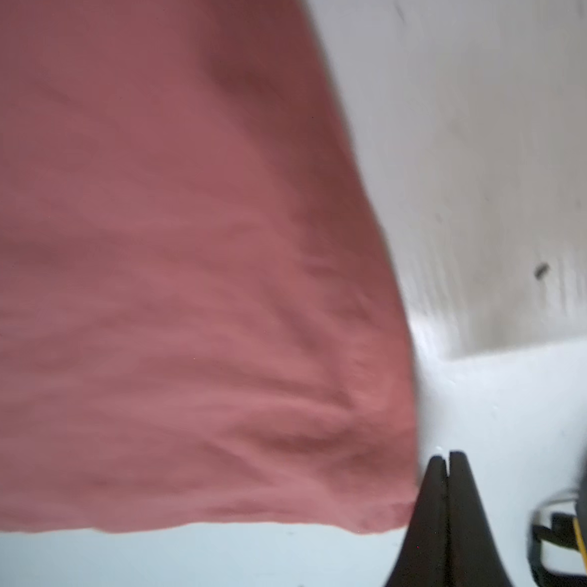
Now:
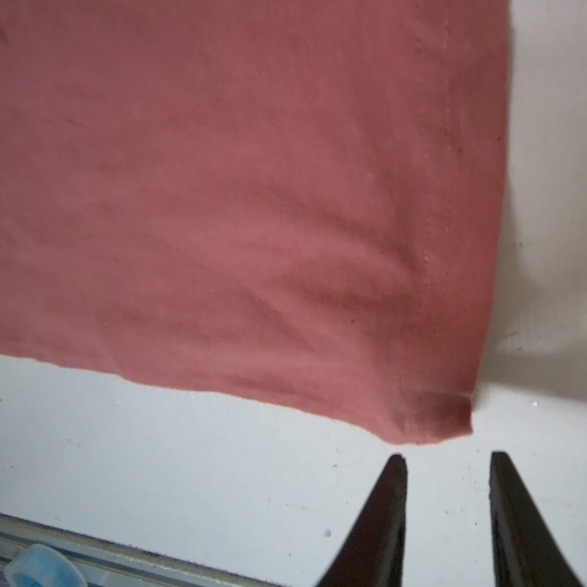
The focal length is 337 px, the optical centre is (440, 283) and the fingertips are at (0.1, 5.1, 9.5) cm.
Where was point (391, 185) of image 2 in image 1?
[316, 352]
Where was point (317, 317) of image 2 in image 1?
[275, 462]
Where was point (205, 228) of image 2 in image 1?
[157, 400]
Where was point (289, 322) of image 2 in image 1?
[250, 465]
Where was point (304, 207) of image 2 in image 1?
[245, 375]
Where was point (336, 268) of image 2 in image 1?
[284, 415]
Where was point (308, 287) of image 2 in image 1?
[262, 435]
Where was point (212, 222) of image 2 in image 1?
[162, 395]
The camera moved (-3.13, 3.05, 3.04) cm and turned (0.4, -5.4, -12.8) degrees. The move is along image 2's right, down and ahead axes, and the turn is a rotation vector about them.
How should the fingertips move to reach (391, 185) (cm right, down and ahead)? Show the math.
Match in image 1: (316, 352)
Lens distortion: small, but non-square pixels can throw off triangulation
Estimated depth ≈ 9.1 cm
Right of the camera = (x - centre x) * depth / focal length = (391 - 440) * 9.1 / 337 = -1.3 cm
Down from the camera = (y - centre y) * depth / focal length = (185 - 283) * 9.1 / 337 = -2.6 cm
From the fingertips = (right, down, depth) - fingertips = (-1.3, -2.6, 9.1) - (0.1, 5.1, 9.5) = (-1.4, -7.7, -0.4) cm
If I closed now, would that point be between the fingertips? no
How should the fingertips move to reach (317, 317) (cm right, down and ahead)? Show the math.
Match in image 1: (275, 462)
Lens distortion: small, but non-square pixels can throw off triangulation
Estimated depth ≈ 10.6 cm
Right of the camera = (x - centre x) * depth / focal length = (317 - 440) * 10.6 / 337 = -3.9 cm
Down from the camera = (y - centre y) * depth / focal length = (317 - 283) * 10.6 / 337 = 1.1 cm
From the fingertips = (right, down, depth) - fingertips = (-3.9, 1.1, 10.6) - (0.1, 5.1, 9.5) = (-4.0, -4.0, 1.1) cm
If I closed now, would that point be between the fingertips? no
